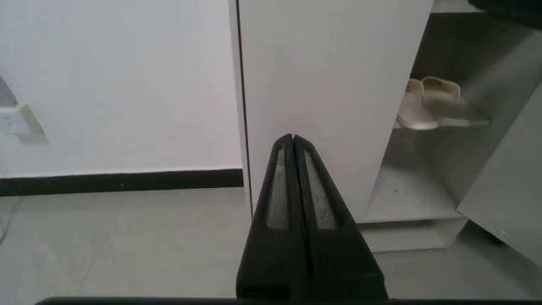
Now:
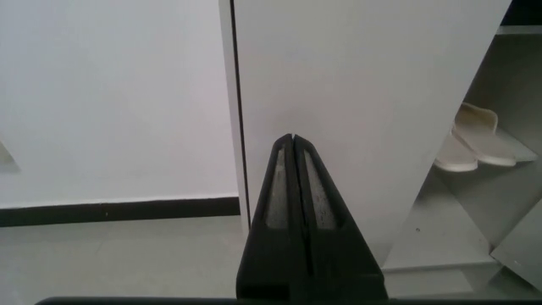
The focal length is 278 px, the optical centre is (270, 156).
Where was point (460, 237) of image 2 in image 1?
[432, 196]
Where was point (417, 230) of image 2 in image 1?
[396, 190]
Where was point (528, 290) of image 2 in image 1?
[493, 243]
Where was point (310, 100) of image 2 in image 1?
[297, 58]
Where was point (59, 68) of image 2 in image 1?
[90, 48]
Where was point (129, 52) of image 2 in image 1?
[149, 34]
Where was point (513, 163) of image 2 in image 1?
[467, 123]
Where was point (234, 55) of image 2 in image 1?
[241, 21]
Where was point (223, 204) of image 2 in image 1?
[229, 175]
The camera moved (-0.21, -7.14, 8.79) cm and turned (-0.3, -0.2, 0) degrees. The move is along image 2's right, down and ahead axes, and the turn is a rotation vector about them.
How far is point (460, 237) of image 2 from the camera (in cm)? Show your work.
Same point in image 1: (432, 196)
Lens distortion: small
With the camera's turn undone = (432, 196) rotated by (0.3, 0.2, 0) degrees = (433, 195)
Disparity in y = 195 - 237 = -42 px
Pixels from centre = 195 - 156 = 39 px
Depth = (focal length * move down - pixels from centre * move ahead) / disparity = (278 * (-7.14) - 39 * 8.79) / (-42) = (-1984.92 - 342.81) / (-42) = -2327.73 / (-42) = 55.4 cm
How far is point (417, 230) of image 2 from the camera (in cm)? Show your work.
Same point in image 1: (396, 190)
Lens distortion: small
With the camera's turn undone = (396, 190) rotated by (0.3, 0.2, 0) degrees = (397, 189)
Disparity in y = 189 - 230 = -41 px
Pixels from centre = 189 - 156 = 33 px
Depth = (focal length * move down - pixels from centre * move ahead) / disparity = (278 * (-7.14) - 33 * 8.79) / (-41) = (-1984.92 - 290.07) / (-41) = -2274.99 / (-41) = 55.5 cm
